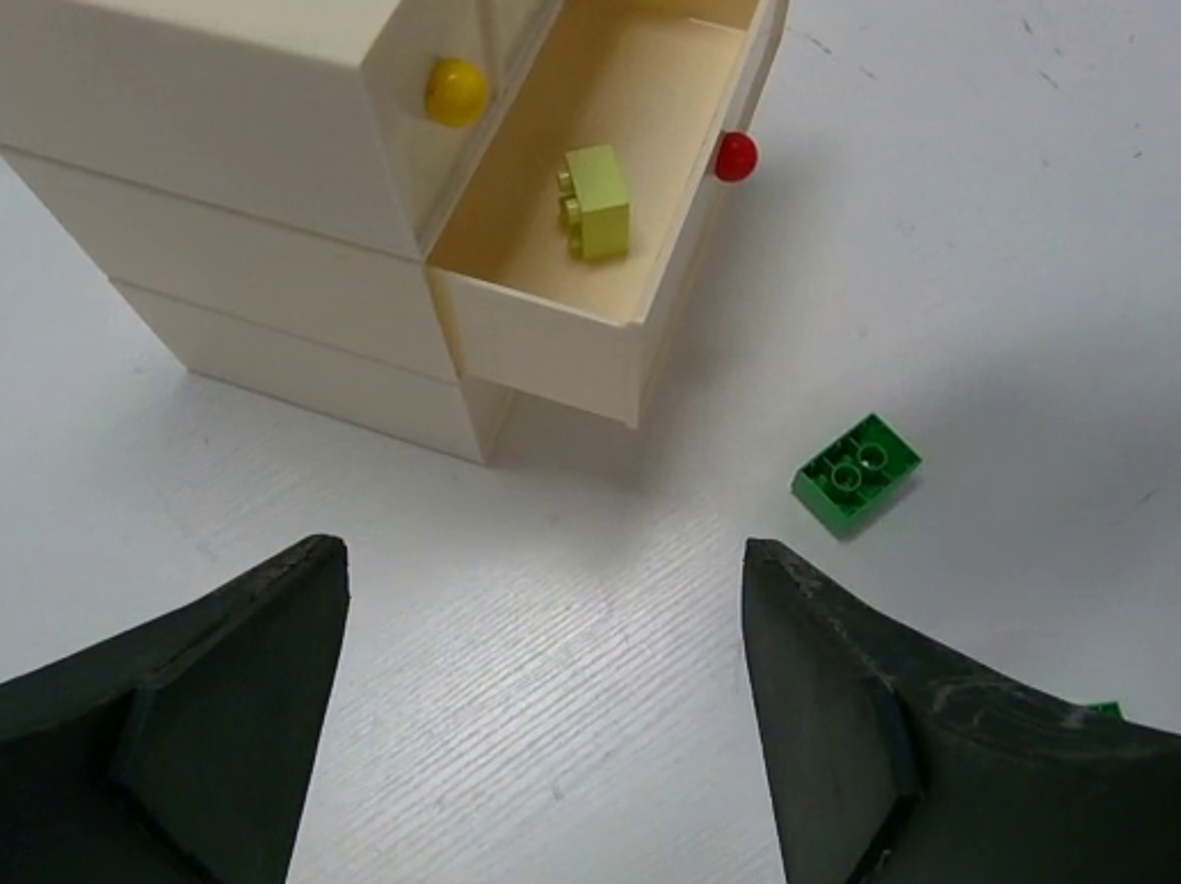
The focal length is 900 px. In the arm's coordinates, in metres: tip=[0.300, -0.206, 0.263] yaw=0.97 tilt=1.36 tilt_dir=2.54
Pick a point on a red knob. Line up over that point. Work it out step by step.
Red knob: pixel (738, 151)
Where the gripper would land: (575, 774)
Offset right in the picture ≈ 0.067 m
Offset up in the picture ≈ 0.213 m
Picture right, in the arm's axes = (cos(yaw), sin(yaw)) = (cos(0.97), sin(0.97)) = (0.565, 0.825)
Picture up, in the arm's axes = (-sin(yaw), cos(yaw)) = (-0.825, 0.565)
Move = offset right × picture right + offset up × picture up = 0.067 × (0.565, 0.825) + 0.213 × (-0.825, 0.565) = (-0.138, 0.176) m
New position = tip + move = (0.300, -0.206) + (-0.138, 0.176) = (0.162, -0.030) m
Distance to move = √((-0.138)² + 0.176²) = 0.224 m
Lined up to begin with (within 0.02 m)? 0.224 ≥ 0.02, so no
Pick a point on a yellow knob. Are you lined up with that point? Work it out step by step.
Yellow knob: pixel (455, 87)
Where the gripper would land: (575, 774)
Offset right in the picture ≈ -0.030 m
Offset up in the picture ≈ 0.160 m
Picture right, in the arm's axes = (cos(yaw), sin(yaw)) = (cos(0.97), sin(0.97)) = (0.565, 0.825)
Picture up, in the arm's axes = (-sin(yaw), cos(yaw)) = (-0.825, 0.565)
Move = offset right × picture right + offset up × picture up = -0.030 × (0.565, 0.825) + 0.160 × (-0.825, 0.565) = (-0.149, 0.066) m
New position = tip + move = (0.300, -0.206) + (-0.149, 0.066) = (0.151, -0.140) m
Distance to move = √((-0.149)² + 0.066²) = 0.163 m
Lined up (within 0.02 m)? 0.163 ≥ 0.02, so no
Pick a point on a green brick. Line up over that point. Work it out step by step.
Green brick: pixel (866, 464)
Where the gripper would land: (575, 774)
Offset right in the picture ≈ 0.132 m
Offset up in the picture ≈ 0.129 m
Picture right, in the arm's axes = (cos(yaw), sin(yaw)) = (cos(0.97), sin(0.97)) = (0.565, 0.825)
Picture up, in the arm's axes = (-sin(yaw), cos(yaw)) = (-0.825, 0.565)
Move = offset right × picture right + offset up × picture up = 0.132 × (0.565, 0.825) + 0.129 × (-0.825, 0.565) = (-0.032, 0.182) m
New position = tip + move = (0.300, -0.206) + (-0.032, 0.182) = (0.268, -0.024) m
Distance to move = √((-0.032)² + 0.182²) = 0.185 m
Lined up to begin with (within 0.02 m)? 0.185 ≥ 0.02, so no
